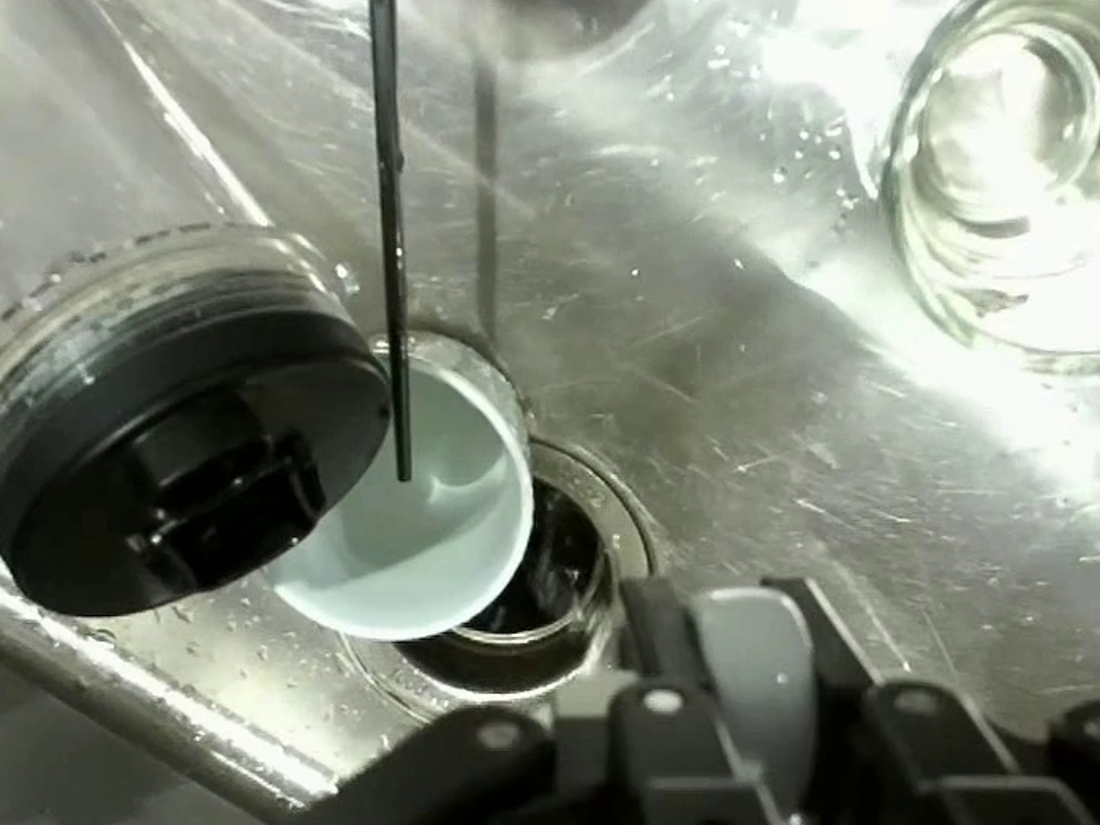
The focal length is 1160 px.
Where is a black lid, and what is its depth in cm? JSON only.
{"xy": [171, 474], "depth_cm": 23.1}
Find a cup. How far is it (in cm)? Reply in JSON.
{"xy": [403, 566], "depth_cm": 38.1}
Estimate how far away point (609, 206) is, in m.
0.366
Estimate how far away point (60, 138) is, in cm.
25.9
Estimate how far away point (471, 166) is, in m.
0.366
